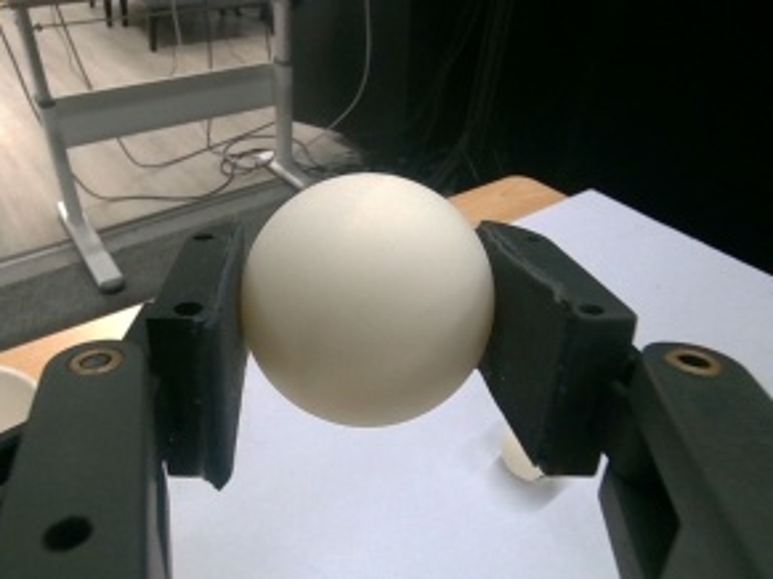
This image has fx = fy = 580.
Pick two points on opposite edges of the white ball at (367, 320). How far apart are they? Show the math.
Real size ≈ 4.5 cm
Edge pixels: (367, 173), (367, 423)
Size in the image = 423 − 173 = 250 px
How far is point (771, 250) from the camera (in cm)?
113.4
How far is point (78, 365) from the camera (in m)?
0.075
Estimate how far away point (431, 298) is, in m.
0.096
